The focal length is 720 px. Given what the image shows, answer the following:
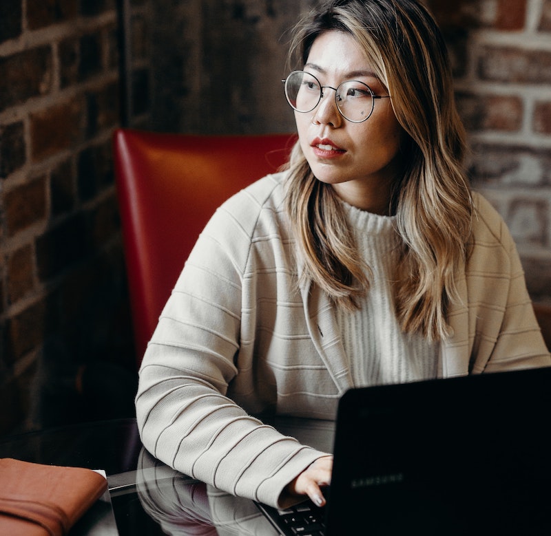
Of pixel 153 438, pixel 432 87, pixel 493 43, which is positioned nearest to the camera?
pixel 153 438

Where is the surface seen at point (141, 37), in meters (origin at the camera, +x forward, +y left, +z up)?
(1.82, 0.34, 0.59)

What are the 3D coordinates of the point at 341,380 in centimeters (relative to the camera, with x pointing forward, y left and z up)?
(118, -11, -18)

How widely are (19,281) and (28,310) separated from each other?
72 mm

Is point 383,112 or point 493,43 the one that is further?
point 493,43

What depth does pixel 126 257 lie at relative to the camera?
1.40 m

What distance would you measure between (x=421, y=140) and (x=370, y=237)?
0.61 feet

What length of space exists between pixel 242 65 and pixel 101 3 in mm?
393

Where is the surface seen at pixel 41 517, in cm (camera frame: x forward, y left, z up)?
(74, 24, -26)

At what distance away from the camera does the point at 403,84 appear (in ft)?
3.64

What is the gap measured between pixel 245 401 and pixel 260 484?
1.31 feet

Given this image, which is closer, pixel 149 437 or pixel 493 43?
pixel 149 437

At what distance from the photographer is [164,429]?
3.20ft

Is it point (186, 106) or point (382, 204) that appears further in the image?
point (186, 106)

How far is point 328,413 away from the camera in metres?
1.22

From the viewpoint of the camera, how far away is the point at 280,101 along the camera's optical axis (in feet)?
6.02

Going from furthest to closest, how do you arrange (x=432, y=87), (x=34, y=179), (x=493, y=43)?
1. (x=493, y=43)
2. (x=34, y=179)
3. (x=432, y=87)

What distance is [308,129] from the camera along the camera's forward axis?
3.71 feet

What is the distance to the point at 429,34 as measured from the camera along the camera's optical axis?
1.14m

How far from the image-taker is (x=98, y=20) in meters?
1.61

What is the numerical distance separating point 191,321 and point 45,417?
0.57m

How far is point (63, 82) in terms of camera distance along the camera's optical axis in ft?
4.79

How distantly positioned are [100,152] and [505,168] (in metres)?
1.00
